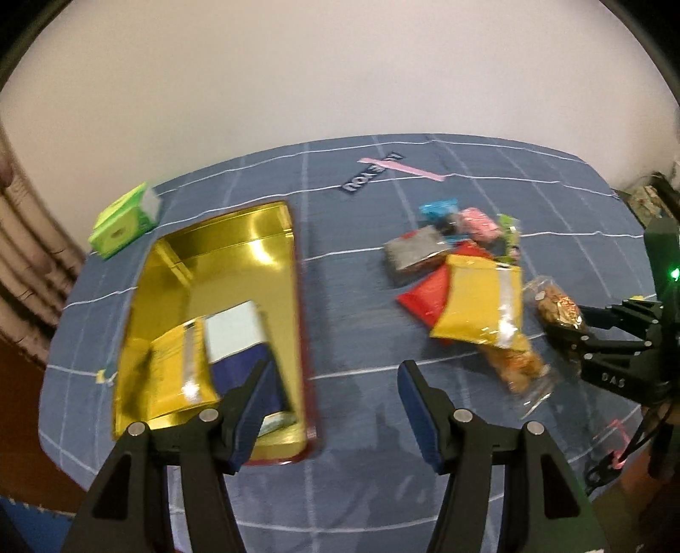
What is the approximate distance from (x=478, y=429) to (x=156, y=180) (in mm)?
674

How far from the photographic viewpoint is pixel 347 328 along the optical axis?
224 mm

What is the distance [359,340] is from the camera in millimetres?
216

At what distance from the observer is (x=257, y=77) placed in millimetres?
328

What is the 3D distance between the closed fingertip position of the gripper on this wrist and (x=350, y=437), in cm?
8.4

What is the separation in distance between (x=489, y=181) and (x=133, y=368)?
20.00 inches

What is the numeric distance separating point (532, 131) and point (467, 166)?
11.30 inches

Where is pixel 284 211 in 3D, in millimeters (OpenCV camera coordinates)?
(-53, -85, 258)

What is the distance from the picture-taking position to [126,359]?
18.1 centimetres

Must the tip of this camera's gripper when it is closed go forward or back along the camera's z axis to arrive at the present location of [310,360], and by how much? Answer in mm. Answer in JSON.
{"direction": "forward", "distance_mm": 81}

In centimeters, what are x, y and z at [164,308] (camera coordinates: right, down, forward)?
(-19.7, 1.8, 25.6)

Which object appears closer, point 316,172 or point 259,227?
point 259,227

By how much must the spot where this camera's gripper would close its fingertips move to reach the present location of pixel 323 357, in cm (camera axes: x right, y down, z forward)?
(-1.0, 1.8, 8.1)

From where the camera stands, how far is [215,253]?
294 mm

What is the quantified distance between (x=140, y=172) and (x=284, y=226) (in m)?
0.47

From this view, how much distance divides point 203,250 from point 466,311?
0.29 meters

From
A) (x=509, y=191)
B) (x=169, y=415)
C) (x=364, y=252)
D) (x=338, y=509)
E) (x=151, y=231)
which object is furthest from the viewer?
(x=151, y=231)

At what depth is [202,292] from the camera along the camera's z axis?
26.4 cm

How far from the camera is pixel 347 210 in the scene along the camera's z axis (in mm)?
309

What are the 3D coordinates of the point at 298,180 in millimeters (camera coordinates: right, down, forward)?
(-56, -169, 363)

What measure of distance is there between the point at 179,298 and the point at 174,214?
7.93 inches

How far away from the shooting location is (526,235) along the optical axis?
25.7 cm

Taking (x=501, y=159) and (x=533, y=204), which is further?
(x=501, y=159)

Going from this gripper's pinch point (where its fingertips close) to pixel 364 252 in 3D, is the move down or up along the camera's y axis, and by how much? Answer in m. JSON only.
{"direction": "up", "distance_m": 0.077}

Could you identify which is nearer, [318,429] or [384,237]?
[318,429]

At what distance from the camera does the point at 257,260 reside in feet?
0.92

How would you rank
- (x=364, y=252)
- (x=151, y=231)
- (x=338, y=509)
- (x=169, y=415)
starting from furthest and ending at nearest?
(x=151, y=231) → (x=364, y=252) → (x=169, y=415) → (x=338, y=509)
